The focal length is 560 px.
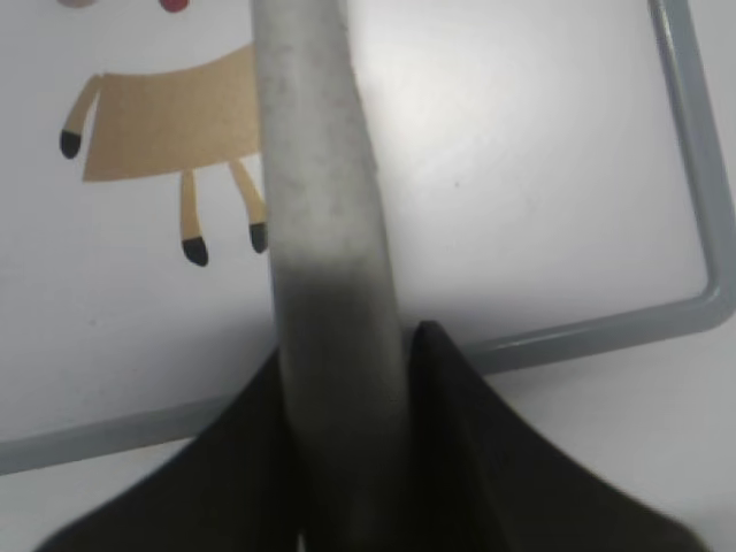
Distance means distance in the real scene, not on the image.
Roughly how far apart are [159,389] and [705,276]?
0.127m

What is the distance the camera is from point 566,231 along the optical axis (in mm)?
124

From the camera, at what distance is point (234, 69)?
0.423 feet

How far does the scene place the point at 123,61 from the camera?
132mm

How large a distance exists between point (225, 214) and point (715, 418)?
120 mm

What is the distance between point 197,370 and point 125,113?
0.063 meters

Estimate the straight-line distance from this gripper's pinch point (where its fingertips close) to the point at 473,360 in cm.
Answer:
2.6

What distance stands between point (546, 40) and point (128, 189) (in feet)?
0.329

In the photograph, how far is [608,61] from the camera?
12.0cm

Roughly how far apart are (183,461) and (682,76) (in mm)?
119

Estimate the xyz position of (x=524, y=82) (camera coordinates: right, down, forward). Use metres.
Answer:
(0.033, -0.037, 0.122)

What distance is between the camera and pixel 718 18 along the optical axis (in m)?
0.118

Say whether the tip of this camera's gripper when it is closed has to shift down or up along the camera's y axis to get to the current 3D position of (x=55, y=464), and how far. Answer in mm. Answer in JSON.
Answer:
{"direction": "down", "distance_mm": 28}

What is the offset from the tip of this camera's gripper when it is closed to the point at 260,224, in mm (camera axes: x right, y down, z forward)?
(-24, -32, 10)

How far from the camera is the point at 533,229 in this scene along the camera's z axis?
0.125 m

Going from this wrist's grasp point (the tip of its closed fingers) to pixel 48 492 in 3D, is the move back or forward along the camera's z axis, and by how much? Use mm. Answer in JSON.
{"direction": "forward", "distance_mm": 28}

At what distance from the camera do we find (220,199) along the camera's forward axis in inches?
5.20

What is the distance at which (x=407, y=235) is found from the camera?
12.8 cm

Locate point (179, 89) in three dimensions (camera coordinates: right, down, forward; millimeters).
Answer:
(-44, -38, 131)

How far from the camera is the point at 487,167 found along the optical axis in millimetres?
125

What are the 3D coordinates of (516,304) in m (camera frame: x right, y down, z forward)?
(0.033, 0.011, 0.127)

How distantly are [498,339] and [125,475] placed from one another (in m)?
0.101
